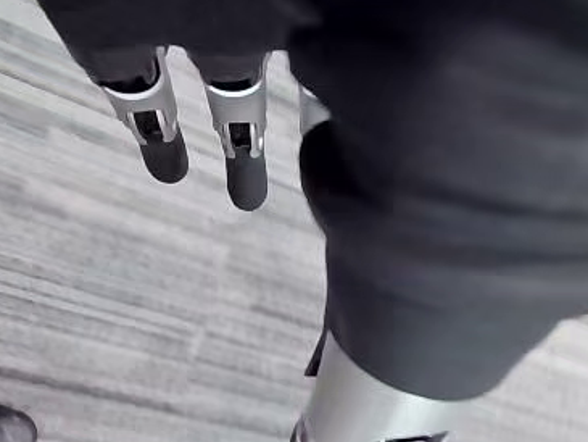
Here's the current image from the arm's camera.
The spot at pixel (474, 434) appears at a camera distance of 65.4 cm.
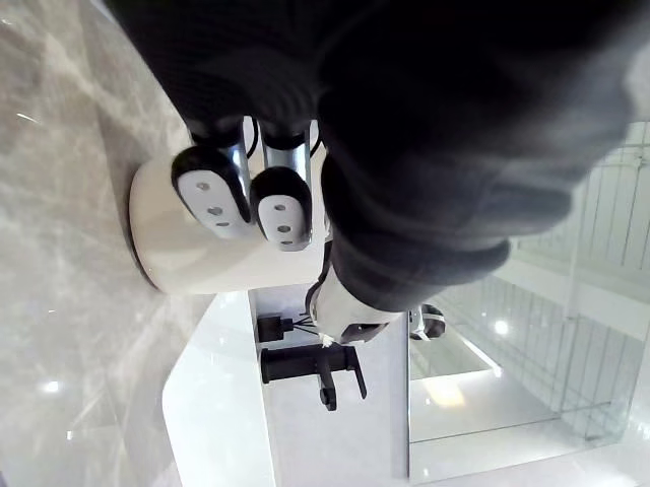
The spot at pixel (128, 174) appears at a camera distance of 16.3 cm.
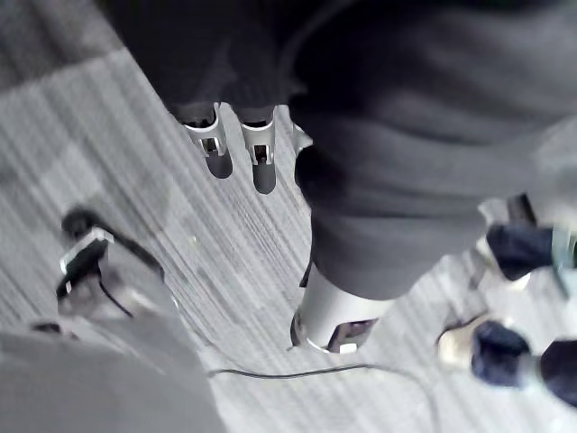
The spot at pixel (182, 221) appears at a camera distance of 57.9 cm.
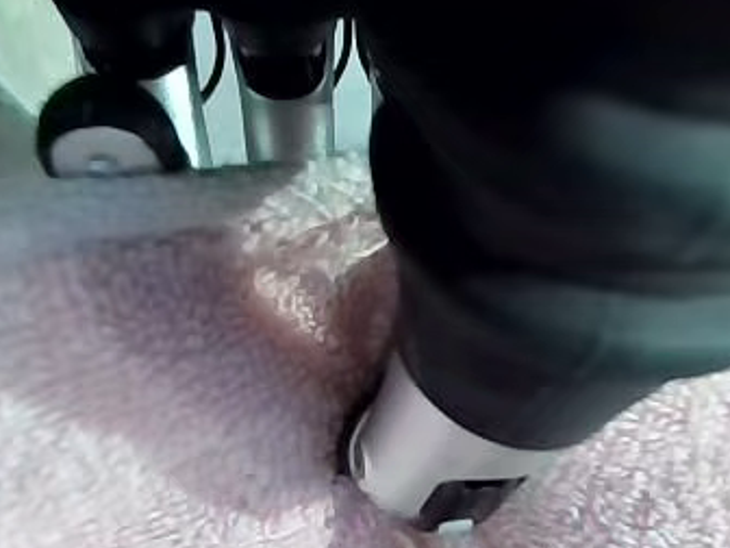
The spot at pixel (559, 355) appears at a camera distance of 7.8 cm.
